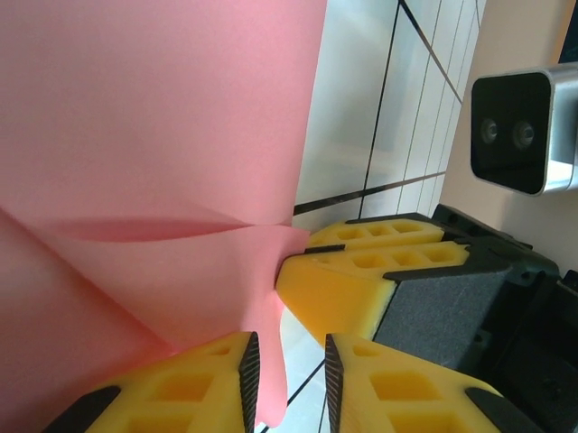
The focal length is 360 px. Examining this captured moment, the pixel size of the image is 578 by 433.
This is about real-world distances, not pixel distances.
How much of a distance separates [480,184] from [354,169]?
1.609ft

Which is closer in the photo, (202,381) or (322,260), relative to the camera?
(202,381)

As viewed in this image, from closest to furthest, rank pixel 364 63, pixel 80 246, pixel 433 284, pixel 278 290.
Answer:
pixel 80 246
pixel 433 284
pixel 278 290
pixel 364 63

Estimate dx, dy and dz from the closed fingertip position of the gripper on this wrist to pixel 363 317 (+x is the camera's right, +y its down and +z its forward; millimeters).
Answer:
(22, -4, 14)

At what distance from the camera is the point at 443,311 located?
0.362ft

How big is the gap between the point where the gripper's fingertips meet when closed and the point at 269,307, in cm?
3.6

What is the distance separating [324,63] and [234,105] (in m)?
0.052

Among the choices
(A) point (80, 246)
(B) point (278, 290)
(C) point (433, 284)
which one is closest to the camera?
(A) point (80, 246)

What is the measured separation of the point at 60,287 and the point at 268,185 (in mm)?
64

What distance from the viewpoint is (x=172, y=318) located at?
0.087 m

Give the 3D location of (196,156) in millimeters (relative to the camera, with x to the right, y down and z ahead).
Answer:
(-21, -14, 83)

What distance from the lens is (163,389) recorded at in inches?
2.75

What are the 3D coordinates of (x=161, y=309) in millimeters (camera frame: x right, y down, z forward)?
(-29, 21, 83)

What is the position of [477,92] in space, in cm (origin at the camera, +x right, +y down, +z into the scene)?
(7.7, -5.1, 14.4)

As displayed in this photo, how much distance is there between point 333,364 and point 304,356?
4.02 inches

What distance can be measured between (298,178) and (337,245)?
0.029 meters

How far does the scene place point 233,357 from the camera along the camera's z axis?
0.076 metres

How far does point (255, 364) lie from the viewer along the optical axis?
0.315 feet

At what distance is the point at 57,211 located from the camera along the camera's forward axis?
0.058 meters

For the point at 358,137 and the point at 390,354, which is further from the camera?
the point at 358,137

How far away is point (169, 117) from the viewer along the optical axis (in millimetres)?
73

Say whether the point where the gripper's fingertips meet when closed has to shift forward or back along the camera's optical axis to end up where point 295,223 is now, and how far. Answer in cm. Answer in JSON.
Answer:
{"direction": "forward", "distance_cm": 4.2}

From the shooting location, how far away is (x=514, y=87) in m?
0.125

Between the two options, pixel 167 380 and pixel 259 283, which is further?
pixel 259 283

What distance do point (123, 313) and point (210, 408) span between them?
1.15 inches

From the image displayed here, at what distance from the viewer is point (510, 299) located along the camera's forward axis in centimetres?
12.2

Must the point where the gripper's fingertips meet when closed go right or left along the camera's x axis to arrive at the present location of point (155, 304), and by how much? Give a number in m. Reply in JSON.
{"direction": "left", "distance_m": 0.031}
